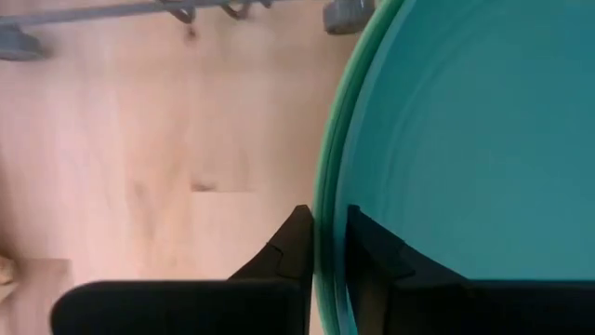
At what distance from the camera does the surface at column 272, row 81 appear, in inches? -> 7.2 in.
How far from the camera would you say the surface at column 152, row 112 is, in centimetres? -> 18.8 cm.
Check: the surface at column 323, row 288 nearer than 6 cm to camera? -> No.
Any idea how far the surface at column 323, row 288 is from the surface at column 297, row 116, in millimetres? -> 117 mm.
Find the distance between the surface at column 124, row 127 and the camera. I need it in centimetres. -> 19.0 cm.
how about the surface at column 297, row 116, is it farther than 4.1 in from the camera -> Yes.
